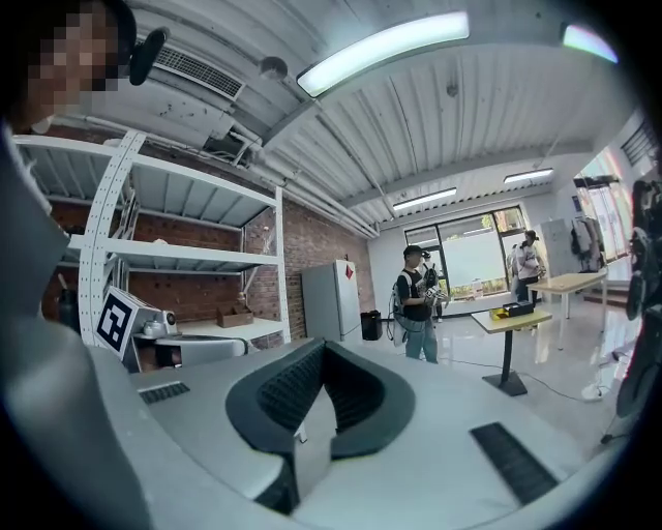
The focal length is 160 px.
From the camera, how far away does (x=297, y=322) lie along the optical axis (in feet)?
6.057

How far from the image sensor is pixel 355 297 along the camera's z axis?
1908 mm

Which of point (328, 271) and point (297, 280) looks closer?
point (328, 271)

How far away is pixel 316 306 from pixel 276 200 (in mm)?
1242

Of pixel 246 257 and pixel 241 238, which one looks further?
pixel 241 238

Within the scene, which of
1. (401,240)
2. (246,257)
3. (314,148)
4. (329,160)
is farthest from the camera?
(401,240)

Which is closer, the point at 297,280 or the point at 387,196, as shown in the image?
the point at 297,280

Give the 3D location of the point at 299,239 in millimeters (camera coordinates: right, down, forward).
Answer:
(-399, -342, 2136)

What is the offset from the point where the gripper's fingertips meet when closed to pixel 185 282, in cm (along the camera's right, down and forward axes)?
(-108.0, 8.4, 83.7)

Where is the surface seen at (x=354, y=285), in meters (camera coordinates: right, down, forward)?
(0.332, 0.267, 1.948)

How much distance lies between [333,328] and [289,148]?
2.140 meters

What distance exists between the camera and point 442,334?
2.371 m

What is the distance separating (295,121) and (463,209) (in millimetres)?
4282

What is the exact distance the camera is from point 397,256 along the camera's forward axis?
4113 millimetres

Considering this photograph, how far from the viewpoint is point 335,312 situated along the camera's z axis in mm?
1638

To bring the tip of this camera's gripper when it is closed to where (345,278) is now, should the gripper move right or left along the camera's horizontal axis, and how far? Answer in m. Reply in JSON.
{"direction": "right", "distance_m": 0.215}

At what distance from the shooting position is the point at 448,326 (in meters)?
2.675

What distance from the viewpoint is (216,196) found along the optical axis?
81.5cm

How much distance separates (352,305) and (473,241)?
3820mm

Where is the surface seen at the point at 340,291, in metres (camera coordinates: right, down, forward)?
(0.137, 0.293, 1.657)

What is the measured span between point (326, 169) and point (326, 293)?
67.44 inches

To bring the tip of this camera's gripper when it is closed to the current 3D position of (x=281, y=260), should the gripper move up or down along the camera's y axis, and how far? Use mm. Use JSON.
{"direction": "up", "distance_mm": 78}

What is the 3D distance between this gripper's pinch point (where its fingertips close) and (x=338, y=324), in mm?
1616

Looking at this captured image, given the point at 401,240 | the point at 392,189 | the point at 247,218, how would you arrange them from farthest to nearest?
the point at 401,240 > the point at 392,189 > the point at 247,218

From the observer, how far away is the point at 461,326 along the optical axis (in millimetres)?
2468

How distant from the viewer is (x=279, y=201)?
1050 millimetres

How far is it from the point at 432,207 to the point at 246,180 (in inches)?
163.67
